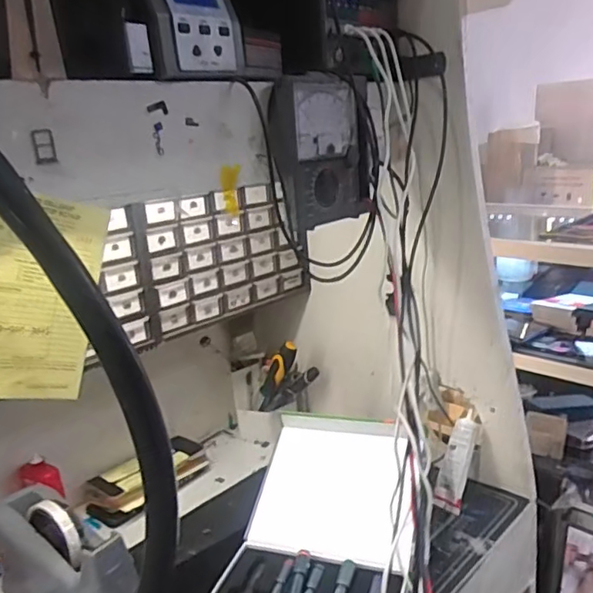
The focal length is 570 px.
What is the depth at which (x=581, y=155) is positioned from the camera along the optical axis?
1571 mm

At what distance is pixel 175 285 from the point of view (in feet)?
2.366

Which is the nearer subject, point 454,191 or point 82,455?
point 454,191

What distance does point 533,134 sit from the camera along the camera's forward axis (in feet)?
4.272

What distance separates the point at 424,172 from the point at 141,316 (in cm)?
38.5

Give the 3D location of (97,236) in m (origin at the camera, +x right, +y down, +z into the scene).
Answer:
(-0.157, -0.048, 0.451)

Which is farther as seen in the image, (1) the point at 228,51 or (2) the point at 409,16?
(2) the point at 409,16

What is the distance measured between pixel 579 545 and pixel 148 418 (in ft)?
4.011

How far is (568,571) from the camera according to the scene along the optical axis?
1.160 m

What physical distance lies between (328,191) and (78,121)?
258 mm

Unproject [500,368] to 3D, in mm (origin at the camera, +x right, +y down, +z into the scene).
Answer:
(254, 89, 710)

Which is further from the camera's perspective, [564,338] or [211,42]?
[564,338]

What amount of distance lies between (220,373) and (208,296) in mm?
201

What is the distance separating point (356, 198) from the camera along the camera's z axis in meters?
0.641

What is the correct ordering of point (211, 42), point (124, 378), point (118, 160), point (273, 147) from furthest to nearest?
1. point (273, 147)
2. point (211, 42)
3. point (118, 160)
4. point (124, 378)

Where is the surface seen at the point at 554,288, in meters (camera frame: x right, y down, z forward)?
(0.606, -0.019, 1.342)

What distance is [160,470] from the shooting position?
11.13 inches

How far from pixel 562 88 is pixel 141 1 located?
1.386 metres

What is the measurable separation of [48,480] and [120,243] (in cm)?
29.9

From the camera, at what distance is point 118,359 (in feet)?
0.902

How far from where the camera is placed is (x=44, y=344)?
16.81 inches

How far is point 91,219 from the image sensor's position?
1.459 feet

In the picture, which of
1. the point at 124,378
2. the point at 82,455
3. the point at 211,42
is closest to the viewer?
the point at 124,378
